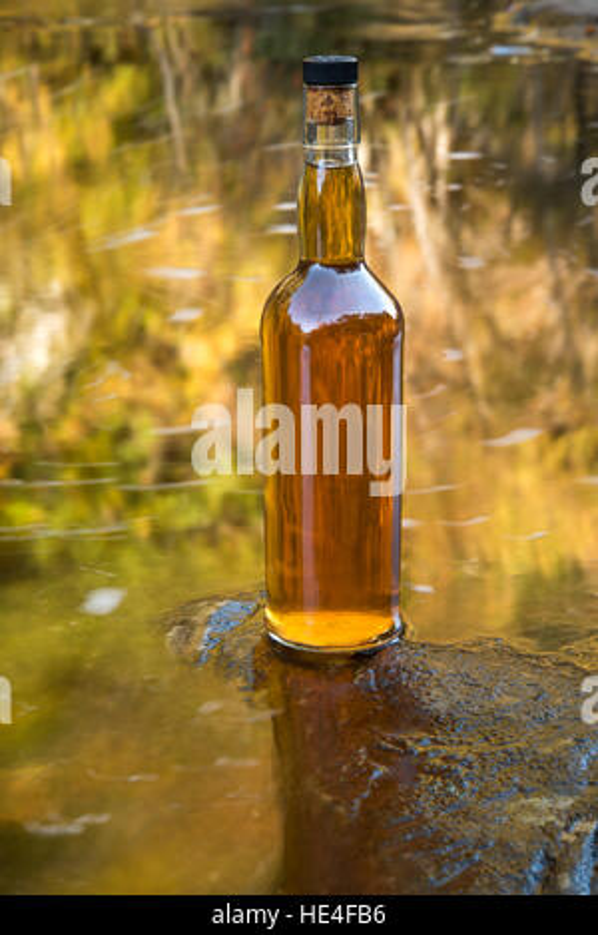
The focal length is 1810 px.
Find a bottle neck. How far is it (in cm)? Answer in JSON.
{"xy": [331, 180], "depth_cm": 96.3}
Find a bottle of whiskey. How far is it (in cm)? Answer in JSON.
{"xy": [317, 387], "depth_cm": 97.3}
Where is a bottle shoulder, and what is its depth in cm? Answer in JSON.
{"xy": [329, 296], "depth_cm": 96.8}
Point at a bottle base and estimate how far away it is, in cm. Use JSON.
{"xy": [333, 630], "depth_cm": 99.6}
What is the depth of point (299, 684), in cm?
96.8
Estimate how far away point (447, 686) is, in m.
0.965
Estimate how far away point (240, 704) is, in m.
0.953
